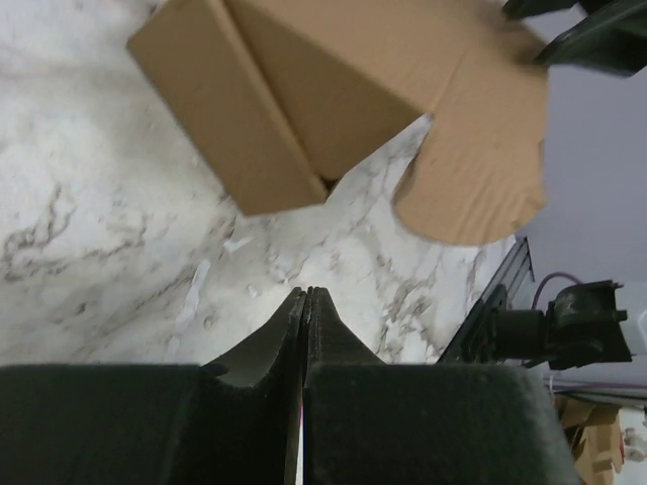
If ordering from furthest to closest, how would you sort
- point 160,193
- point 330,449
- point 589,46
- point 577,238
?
point 577,238 → point 589,46 → point 160,193 → point 330,449

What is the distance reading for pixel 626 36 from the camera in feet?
0.69

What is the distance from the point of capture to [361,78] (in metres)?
0.13

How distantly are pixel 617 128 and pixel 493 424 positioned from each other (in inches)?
30.23

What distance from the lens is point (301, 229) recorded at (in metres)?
0.24

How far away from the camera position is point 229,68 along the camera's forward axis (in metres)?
0.15

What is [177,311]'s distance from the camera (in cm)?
16.9

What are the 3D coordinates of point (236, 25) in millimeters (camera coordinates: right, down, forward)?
(-32, -78, 138)

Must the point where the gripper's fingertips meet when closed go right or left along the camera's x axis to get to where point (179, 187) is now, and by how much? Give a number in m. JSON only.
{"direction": "left", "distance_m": 0.059}

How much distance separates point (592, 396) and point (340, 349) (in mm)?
806

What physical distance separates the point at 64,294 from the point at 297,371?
3.95 inches

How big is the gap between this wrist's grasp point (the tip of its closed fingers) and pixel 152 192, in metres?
0.08

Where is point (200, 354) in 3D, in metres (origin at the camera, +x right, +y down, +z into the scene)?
(-0.056, 0.047, 0.176)

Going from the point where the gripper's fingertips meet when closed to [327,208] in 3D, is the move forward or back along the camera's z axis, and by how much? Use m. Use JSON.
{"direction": "forward", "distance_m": 0.113}

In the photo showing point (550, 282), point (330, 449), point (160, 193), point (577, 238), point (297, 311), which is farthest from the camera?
point (550, 282)

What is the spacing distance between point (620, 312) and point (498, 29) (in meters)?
0.34

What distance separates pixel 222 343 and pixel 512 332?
1.332ft

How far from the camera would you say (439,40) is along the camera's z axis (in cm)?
16.9

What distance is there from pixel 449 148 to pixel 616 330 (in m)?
0.39

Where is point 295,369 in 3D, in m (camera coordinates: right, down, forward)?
(-0.007, 0.025, 0.082)

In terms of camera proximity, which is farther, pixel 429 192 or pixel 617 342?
pixel 617 342

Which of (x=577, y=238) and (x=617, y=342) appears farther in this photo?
(x=577, y=238)

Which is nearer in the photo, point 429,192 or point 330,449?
point 330,449

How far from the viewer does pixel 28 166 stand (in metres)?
0.13

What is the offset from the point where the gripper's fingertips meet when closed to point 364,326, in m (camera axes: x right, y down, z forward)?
(0.034, 0.038, 0.135)

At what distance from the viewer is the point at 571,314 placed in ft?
1.43

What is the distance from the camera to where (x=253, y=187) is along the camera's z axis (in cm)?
18.5
